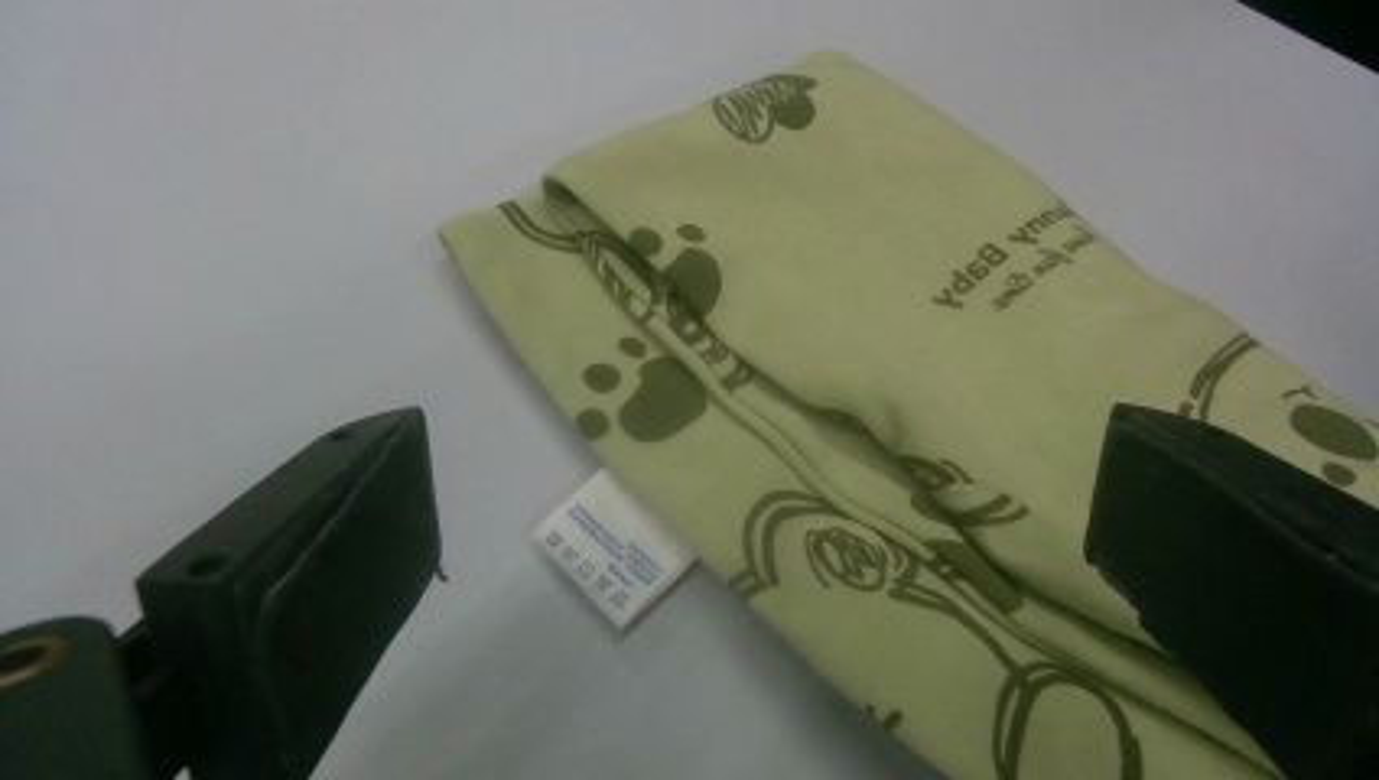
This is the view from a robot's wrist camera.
Q1. How wide must the gripper open to fit around the white care label?
A1. 1.0 in

Q2. How far apart, point to point, are the white care label at (606, 541) and the green printed cloth at (834, 333)?
A2. 2.6 in

